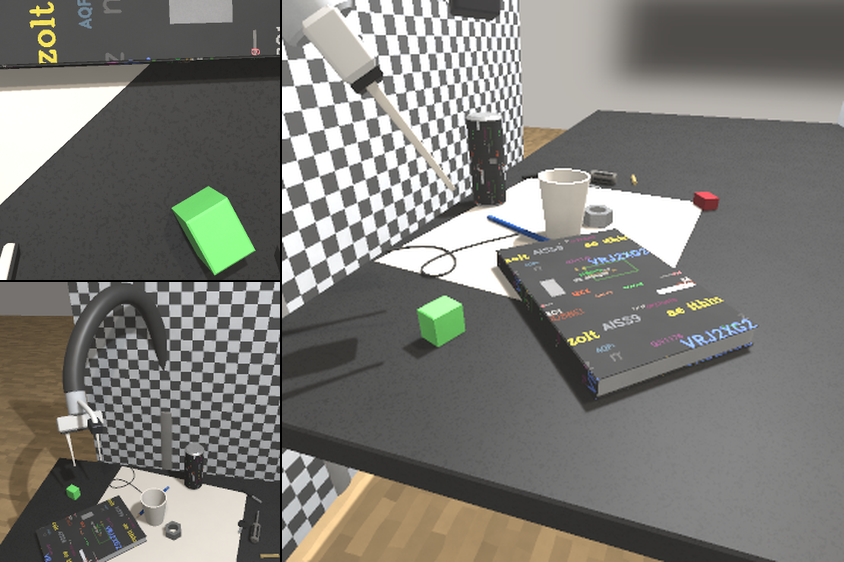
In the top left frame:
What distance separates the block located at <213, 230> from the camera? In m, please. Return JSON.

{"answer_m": 0.228}

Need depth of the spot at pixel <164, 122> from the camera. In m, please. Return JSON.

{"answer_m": 0.251}

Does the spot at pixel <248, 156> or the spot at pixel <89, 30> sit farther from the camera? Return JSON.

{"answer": "spot at pixel <248, 156>"}

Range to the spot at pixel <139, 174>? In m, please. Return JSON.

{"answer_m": 0.251}

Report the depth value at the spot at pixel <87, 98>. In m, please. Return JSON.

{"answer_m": 0.242}

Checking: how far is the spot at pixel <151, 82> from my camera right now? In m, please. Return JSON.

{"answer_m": 0.248}

